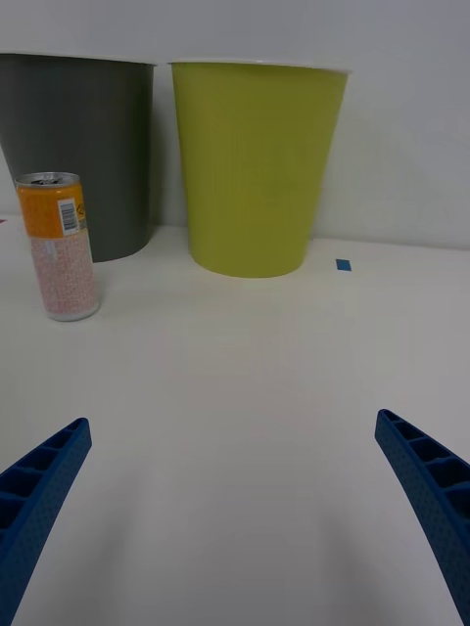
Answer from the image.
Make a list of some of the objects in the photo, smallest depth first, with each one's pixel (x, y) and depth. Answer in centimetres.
orange beverage can: [52, 203], 32.1 cm
yellow-green bin: [256, 139], 38.9 cm
dark gray bin: [89, 118], 41.0 cm

